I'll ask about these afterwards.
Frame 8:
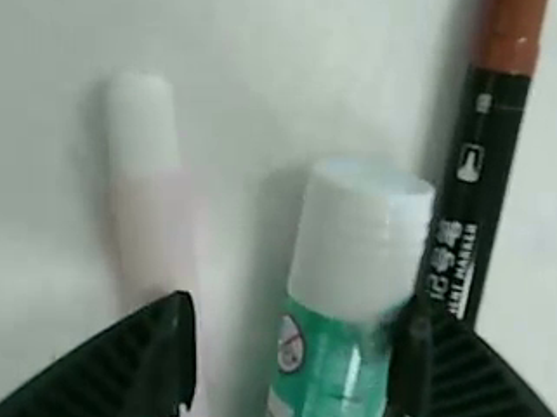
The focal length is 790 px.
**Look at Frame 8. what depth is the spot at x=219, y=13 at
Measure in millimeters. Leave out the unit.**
135

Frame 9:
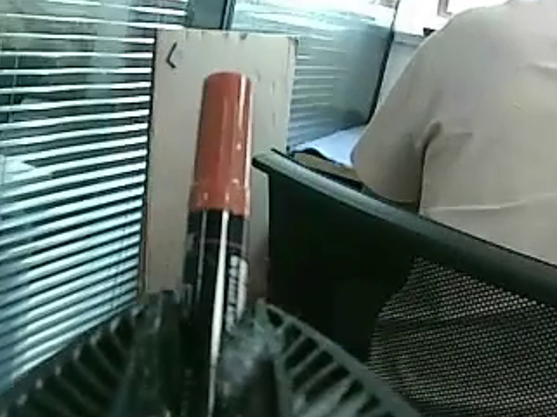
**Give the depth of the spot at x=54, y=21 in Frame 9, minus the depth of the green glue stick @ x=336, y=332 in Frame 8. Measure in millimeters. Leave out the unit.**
798

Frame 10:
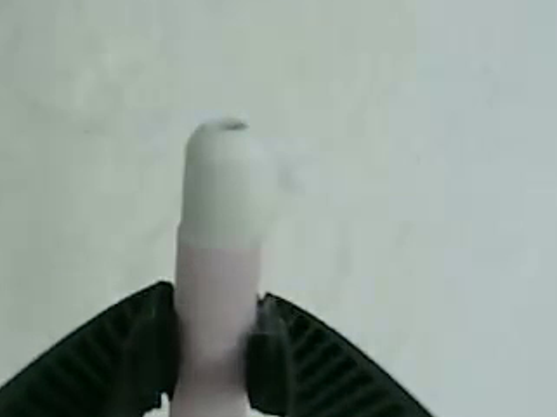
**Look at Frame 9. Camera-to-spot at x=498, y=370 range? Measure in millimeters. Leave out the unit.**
731

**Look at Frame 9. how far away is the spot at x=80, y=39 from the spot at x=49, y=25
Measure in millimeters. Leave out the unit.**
56

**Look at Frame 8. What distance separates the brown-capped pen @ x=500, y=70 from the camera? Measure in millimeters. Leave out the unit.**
138

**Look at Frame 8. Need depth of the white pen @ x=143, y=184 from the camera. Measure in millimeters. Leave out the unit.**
142

